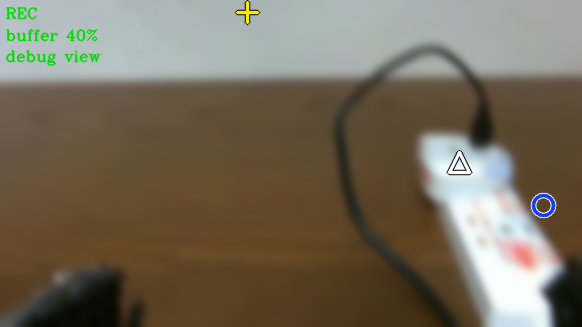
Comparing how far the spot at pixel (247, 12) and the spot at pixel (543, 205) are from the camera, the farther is the spot at pixel (247, 12).
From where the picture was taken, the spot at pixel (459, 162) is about 32.7 cm away.
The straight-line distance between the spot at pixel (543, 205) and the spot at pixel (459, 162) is 10.2 cm.
